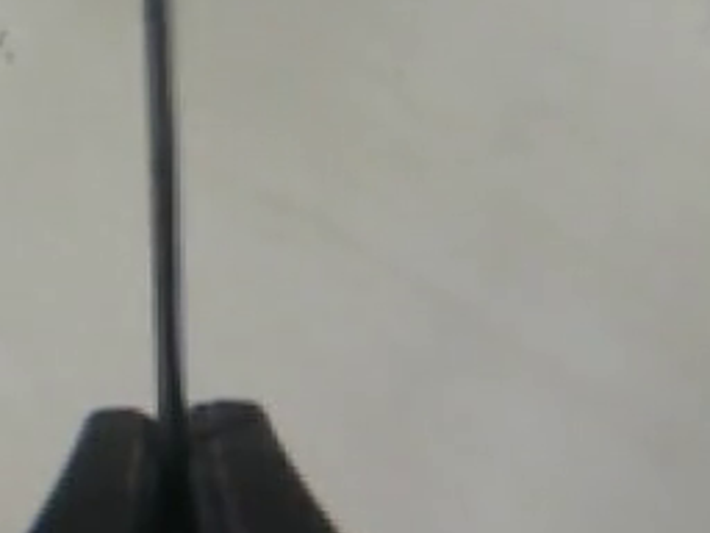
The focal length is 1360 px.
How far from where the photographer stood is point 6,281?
0.22 meters

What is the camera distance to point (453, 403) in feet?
0.69

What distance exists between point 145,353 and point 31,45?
52 millimetres

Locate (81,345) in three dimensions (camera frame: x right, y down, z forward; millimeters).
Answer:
(-44, 13, 219)

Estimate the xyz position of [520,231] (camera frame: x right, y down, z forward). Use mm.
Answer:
(23, -5, 202)

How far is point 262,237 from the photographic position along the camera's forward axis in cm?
20.9

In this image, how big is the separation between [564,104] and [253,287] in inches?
2.11

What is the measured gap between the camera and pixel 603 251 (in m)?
0.20

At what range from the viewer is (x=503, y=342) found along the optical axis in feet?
0.68

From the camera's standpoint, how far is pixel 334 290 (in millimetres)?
209

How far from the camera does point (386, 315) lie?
0.21m

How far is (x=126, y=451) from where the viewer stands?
0.348 feet

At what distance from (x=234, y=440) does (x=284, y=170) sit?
0.331ft

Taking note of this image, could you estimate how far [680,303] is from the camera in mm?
202

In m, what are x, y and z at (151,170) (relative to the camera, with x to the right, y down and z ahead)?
(-0.031, -0.015, 0.209)

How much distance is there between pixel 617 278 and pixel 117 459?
0.11 m

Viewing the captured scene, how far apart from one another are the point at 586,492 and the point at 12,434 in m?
0.09

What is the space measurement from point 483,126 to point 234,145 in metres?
0.04
